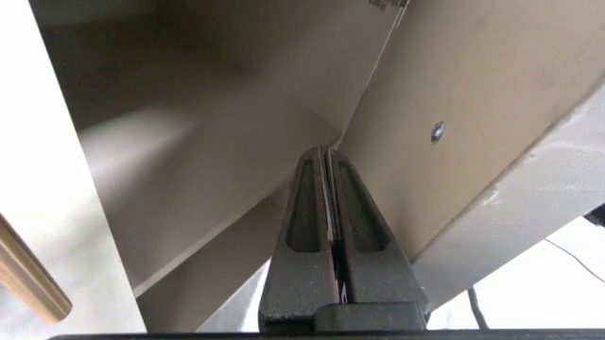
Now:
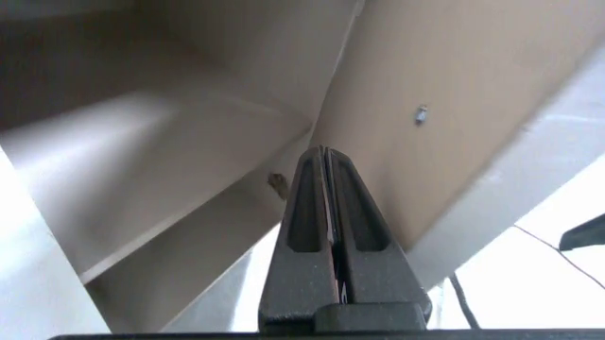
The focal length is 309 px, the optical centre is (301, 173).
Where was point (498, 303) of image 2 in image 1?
[512, 310]
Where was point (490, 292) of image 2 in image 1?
[503, 299]
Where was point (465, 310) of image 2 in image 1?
[479, 317]
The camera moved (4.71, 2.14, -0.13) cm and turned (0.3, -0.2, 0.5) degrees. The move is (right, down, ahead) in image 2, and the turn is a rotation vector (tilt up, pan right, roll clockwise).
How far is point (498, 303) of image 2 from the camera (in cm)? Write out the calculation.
In image 1: (512, 310)
Lens distortion: small
Corrected for the turn = (512, 310) rotated by (-0.3, 0.2, -0.5) degrees = (515, 310)
Shift in x = 515 - 498 = 17 px
Pixels from centre = 515 - 301 = 214 px
Depth = (focal length · move right - pixels from centre · move ahead) / shift = (309 · 4.71 - 214 · (-0.13)) / 17 = (1455.39 - (-27.82)) / 17 = 1483.21 / 17 = 87.2 cm
